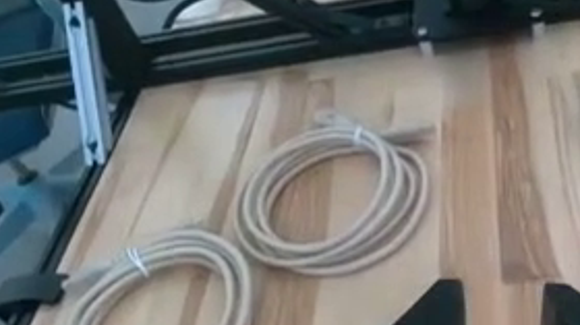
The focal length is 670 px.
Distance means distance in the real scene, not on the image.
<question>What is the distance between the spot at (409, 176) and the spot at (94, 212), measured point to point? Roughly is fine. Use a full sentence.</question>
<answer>The segment joining the spot at (409, 176) and the spot at (94, 212) has a length of 29 cm.</answer>
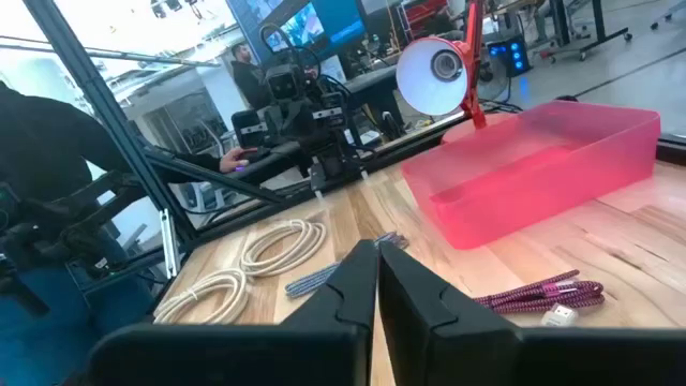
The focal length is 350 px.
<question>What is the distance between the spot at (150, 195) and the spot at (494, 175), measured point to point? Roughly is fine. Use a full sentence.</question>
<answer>The segment joining the spot at (150, 195) and the spot at (494, 175) has a length of 66 cm.</answer>
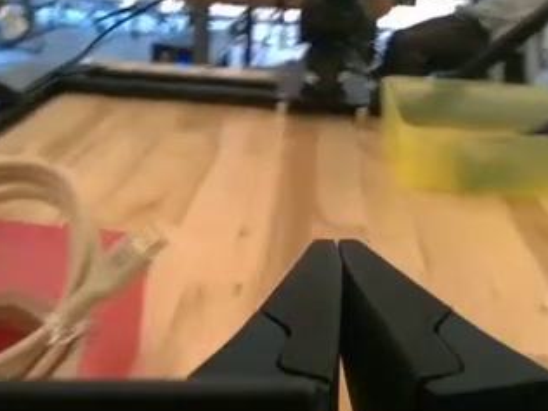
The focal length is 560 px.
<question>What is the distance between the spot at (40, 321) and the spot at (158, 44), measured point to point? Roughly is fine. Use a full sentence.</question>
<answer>The segment joining the spot at (40, 321) and the spot at (158, 44) has a length of 254 cm.</answer>
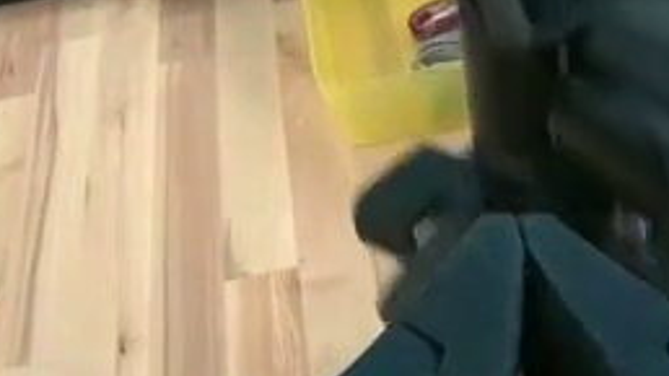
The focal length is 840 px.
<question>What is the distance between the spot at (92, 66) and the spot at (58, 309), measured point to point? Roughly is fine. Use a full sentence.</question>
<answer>The segment joining the spot at (92, 66) and the spot at (58, 309) has a length of 20 cm.</answer>
